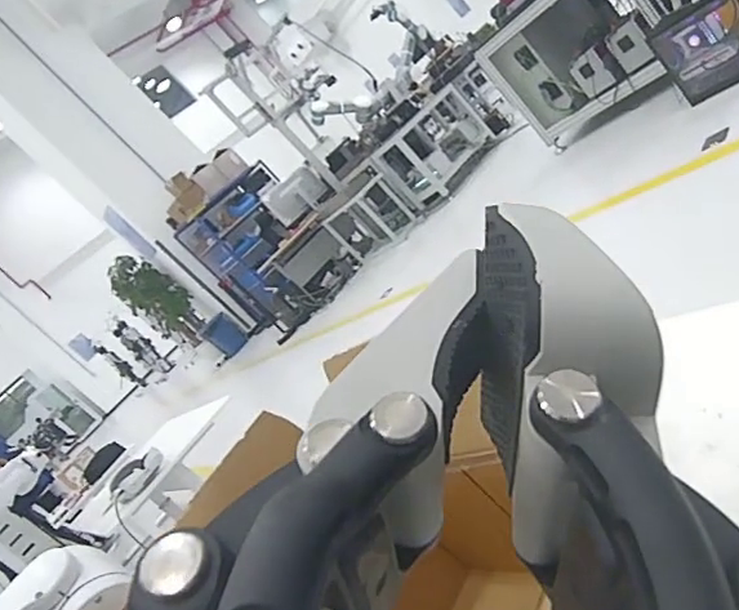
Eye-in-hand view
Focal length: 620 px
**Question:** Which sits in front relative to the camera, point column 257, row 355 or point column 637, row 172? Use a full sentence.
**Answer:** Measured from the camera, the closer of point column 257, row 355 and point column 637, row 172 is point column 637, row 172.

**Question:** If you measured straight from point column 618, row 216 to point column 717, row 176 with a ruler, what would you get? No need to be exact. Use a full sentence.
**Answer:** Point column 618, row 216 and point column 717, row 176 sit about 0.5 m from each other.

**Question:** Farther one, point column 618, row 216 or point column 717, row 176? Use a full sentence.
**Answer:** As for point column 618, row 216 and point column 717, row 176, the farther away is point column 618, row 216.

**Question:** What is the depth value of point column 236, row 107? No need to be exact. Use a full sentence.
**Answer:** The estimated depth of point column 236, row 107 from the camera is 7.6 m.

